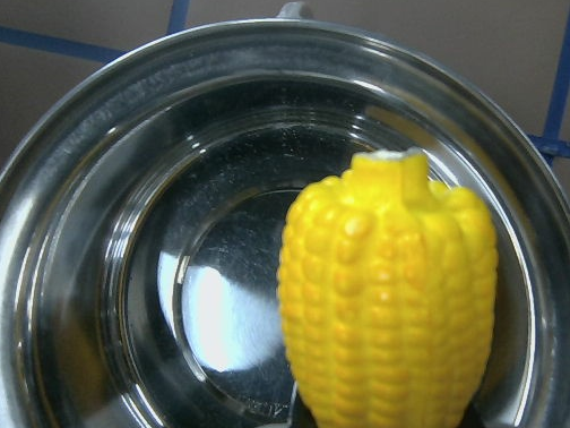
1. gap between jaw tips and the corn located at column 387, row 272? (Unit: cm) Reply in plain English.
About 6.0 centimeters.
